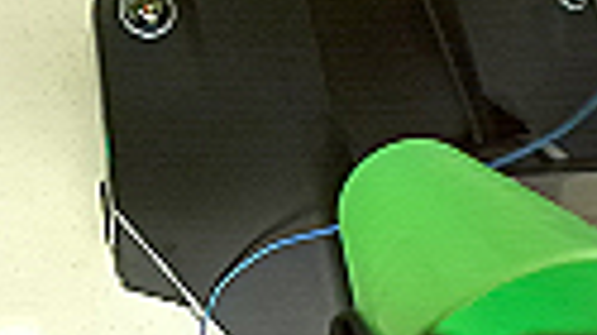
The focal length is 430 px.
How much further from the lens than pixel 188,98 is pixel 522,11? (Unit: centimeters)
12.7 centimeters
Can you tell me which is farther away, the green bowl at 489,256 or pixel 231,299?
Pixel 231,299
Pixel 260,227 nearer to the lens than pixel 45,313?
Yes
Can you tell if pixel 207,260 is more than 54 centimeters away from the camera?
No
